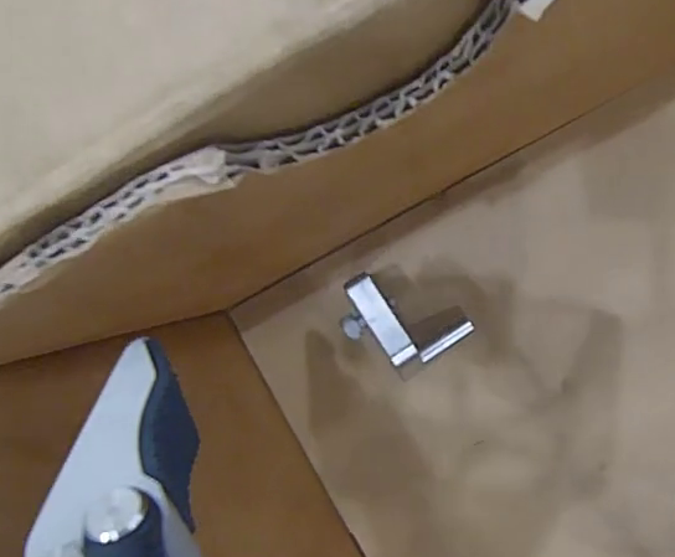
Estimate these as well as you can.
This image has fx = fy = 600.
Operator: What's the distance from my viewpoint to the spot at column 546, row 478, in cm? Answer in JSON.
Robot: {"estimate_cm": 22.5}
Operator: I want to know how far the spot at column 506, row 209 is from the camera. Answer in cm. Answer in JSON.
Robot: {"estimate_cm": 22.3}
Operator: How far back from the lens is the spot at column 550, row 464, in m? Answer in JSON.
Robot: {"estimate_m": 0.224}
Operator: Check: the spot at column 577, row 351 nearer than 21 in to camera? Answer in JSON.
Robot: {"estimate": true}
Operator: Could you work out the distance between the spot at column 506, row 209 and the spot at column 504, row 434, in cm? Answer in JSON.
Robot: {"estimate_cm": 9.0}
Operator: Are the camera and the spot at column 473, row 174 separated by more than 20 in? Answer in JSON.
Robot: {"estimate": false}
